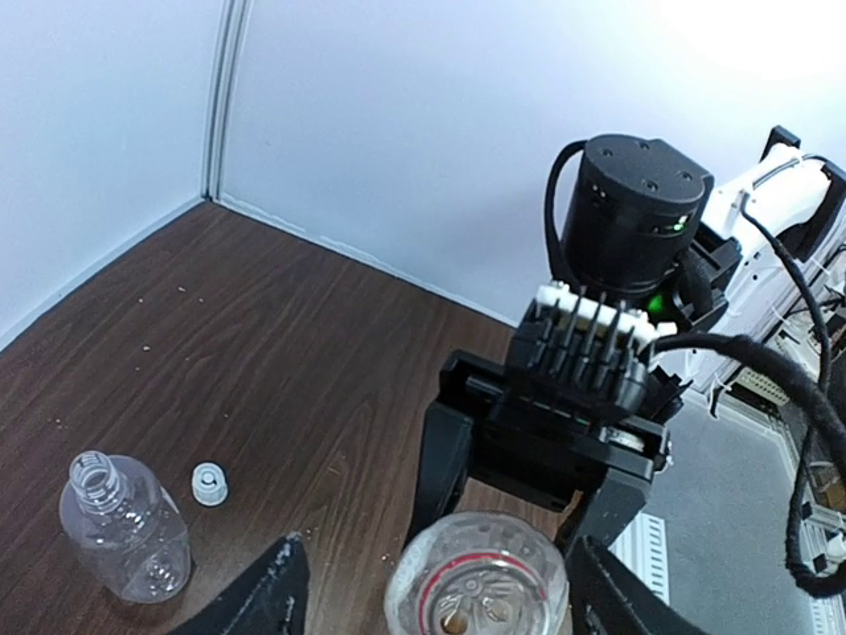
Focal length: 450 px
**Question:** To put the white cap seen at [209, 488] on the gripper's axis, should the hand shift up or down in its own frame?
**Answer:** down

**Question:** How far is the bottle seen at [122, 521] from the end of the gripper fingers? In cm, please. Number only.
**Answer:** 21.3

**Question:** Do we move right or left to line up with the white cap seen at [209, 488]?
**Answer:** left

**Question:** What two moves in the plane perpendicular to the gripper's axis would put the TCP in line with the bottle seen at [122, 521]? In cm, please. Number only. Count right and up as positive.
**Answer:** (-17.9, -9.2)

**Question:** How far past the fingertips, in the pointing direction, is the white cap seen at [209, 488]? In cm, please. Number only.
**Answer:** 18.7

